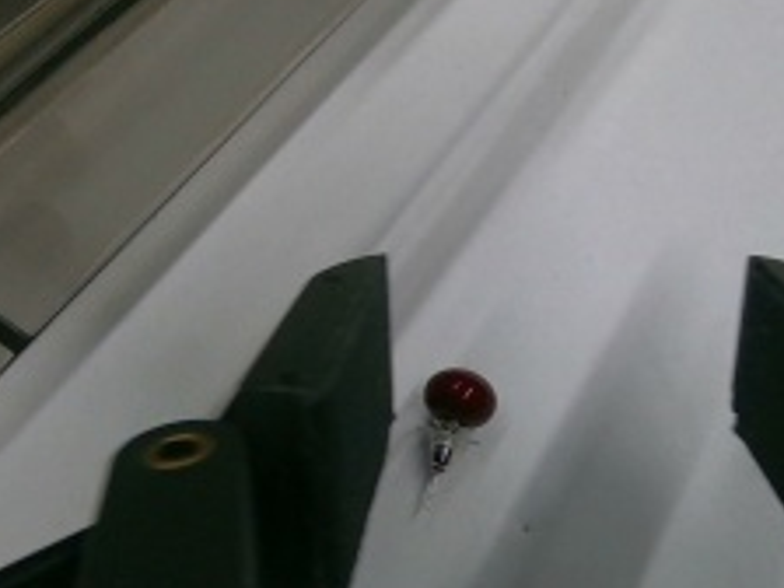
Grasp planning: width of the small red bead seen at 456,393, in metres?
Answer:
0.011
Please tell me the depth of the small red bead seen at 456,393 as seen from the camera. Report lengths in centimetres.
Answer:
12.2
